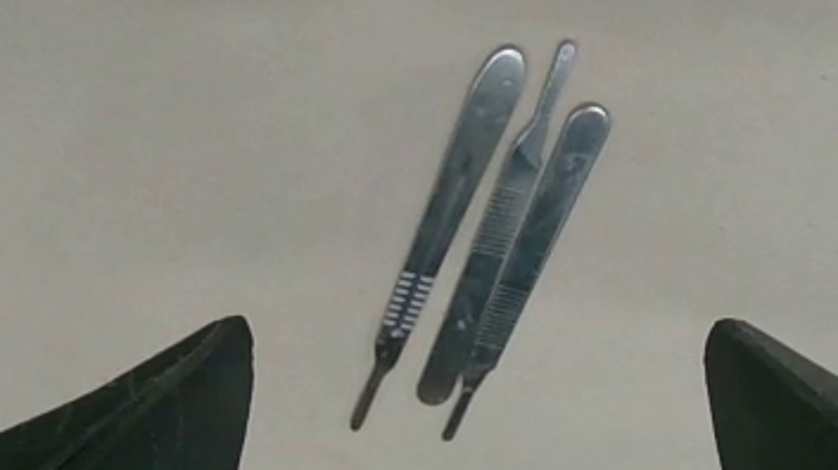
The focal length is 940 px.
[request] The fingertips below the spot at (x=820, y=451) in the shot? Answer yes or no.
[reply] No.
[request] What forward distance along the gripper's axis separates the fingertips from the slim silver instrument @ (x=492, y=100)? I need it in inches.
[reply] 3.7 inches forward.
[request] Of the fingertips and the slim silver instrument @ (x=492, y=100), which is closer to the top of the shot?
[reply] The slim silver instrument @ (x=492, y=100).
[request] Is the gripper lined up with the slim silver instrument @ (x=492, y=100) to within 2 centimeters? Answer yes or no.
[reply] No.
